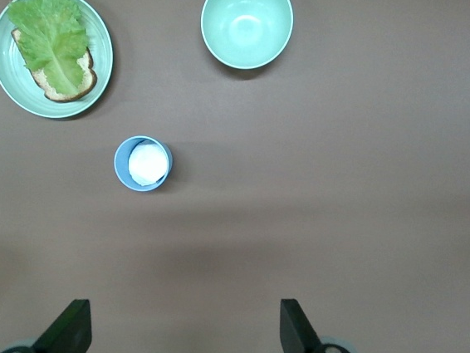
(1) For the fingertips to meet the sky-blue cup at pixel 124,152, what sideways, vertical and forward/back shift is required? Tell me briefly.
Solution: The move is 120 mm left, 83 mm up and 348 mm forward.
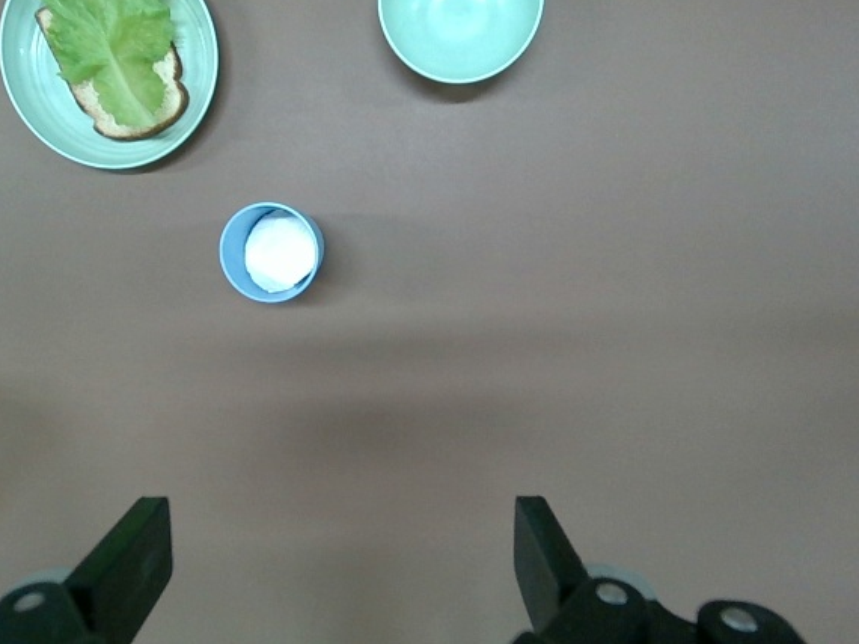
(2) For the fingertips to meet the sky-blue cup at pixel 237,230, what sideways, vertical and forward/back shift is required? Tell me briefly.
Solution: The move is 114 mm left, 83 mm up and 345 mm forward.
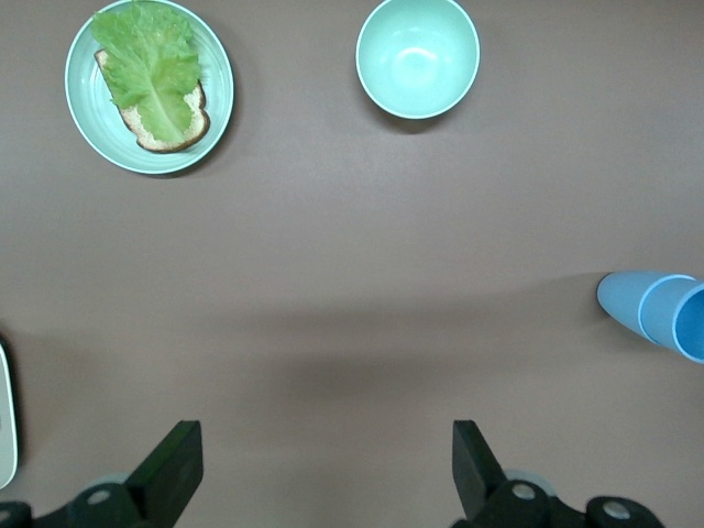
(3) For the fingertips to meet the sky-blue cup at pixel 658,305, what sideways, vertical and forward/back shift is required? Tell me briefly.
Solution: The move is 318 mm right, 2 mm up and 267 mm forward.
